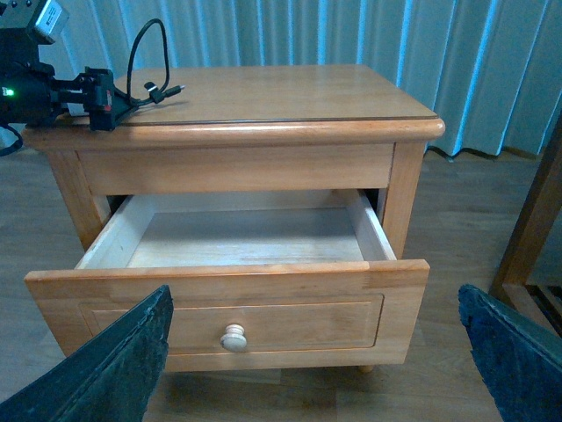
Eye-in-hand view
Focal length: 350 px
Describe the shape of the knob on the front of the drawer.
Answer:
Round
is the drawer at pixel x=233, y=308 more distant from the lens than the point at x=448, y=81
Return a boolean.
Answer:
False
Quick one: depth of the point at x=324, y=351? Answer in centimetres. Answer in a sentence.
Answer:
Looking through the camera, the point at x=324, y=351 is about 37.0 centimeters away.
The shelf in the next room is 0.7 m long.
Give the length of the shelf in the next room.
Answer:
The shelf in the next room is 0.7 m long.
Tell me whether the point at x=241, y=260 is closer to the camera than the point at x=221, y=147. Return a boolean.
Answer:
False
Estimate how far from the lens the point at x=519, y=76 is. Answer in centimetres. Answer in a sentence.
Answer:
Relative to the camera, the point at x=519, y=76 sits at a depth of 135.2 centimeters.
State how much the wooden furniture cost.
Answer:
The photo doesn't show what the furniture cost, so I can't tell.
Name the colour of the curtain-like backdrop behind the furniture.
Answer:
Light blue
